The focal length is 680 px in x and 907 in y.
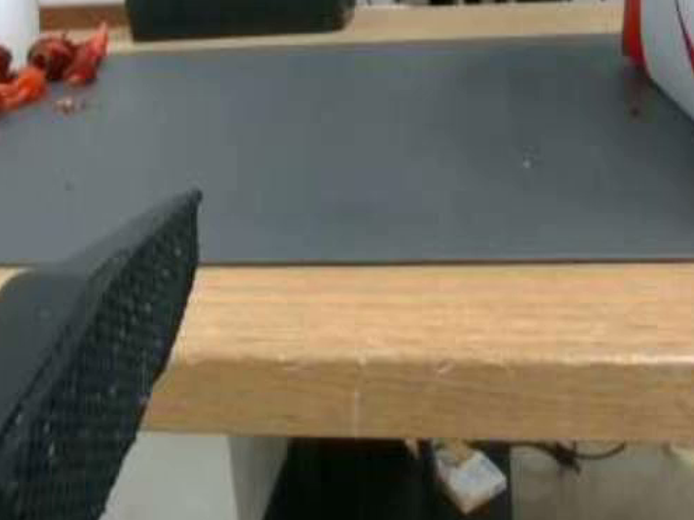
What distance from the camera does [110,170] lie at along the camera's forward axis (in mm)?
370

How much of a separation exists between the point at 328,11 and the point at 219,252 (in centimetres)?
46.3

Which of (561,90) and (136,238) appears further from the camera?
(561,90)

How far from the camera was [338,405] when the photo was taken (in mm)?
211

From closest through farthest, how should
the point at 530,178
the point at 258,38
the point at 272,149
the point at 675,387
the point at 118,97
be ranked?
the point at 675,387
the point at 530,178
the point at 272,149
the point at 118,97
the point at 258,38

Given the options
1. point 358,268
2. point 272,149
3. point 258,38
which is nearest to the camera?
point 358,268

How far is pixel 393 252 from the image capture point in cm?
25.7

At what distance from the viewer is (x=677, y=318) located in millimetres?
199

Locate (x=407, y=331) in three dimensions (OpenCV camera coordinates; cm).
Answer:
(1.9, 1.7, 21.4)

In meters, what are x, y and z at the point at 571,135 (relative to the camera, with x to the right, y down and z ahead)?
(0.120, -0.050, 0.351)

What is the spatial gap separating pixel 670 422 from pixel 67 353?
16.0 centimetres

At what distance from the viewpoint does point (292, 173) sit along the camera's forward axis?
340mm

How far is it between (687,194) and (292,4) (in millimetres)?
503

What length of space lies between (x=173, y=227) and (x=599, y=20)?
626 mm

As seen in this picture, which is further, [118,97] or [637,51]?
[118,97]

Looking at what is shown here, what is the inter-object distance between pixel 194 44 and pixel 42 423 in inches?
25.36

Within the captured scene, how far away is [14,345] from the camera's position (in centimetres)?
8.6

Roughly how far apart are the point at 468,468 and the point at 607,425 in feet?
3.543

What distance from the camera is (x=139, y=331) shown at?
0.340 ft

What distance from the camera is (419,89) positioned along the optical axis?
46.2 cm

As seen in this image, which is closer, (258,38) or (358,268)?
(358,268)

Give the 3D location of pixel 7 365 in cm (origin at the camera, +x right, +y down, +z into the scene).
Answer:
(-3.8, 0.9, 8.3)

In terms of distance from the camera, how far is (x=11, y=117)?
0.488 metres
